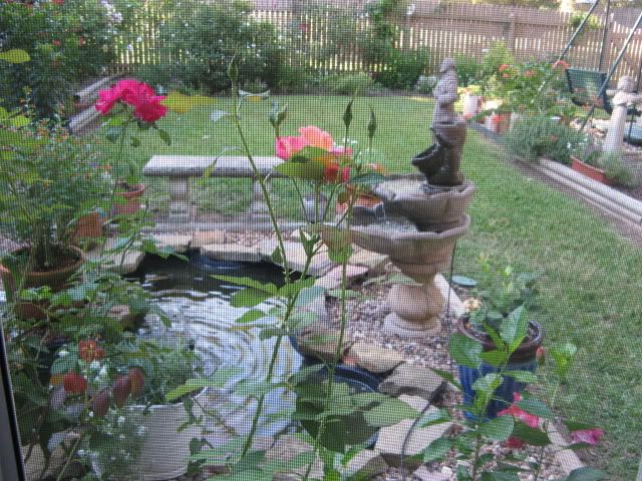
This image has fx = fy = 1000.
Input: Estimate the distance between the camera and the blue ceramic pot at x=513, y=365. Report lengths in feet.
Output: 11.7 feet
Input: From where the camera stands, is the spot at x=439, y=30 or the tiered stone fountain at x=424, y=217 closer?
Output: the spot at x=439, y=30
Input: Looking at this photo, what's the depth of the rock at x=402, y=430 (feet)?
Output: 12.1 feet
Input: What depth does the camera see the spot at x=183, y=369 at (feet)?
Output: 12.3 feet
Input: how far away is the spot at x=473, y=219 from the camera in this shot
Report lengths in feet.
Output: 12.1 feet
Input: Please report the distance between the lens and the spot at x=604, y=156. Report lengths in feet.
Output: 10.6 feet
